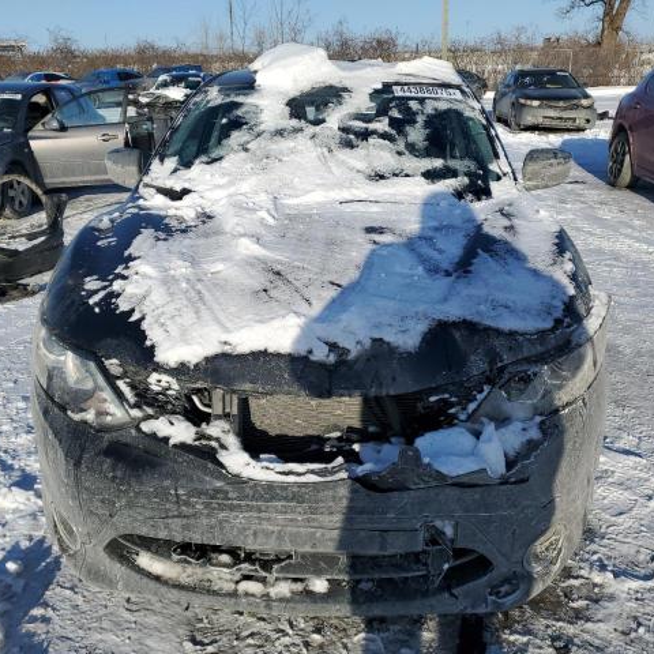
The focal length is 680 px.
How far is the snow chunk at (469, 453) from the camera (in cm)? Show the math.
Edges: (418, 438), (540, 438)
Physical size ≈ 32.8 cm
Size in pixels = 540 - 418 = 122 px
Distance = focal length * physical size / size in pixels = 680 * 32.8 / 122 = 182.8 cm
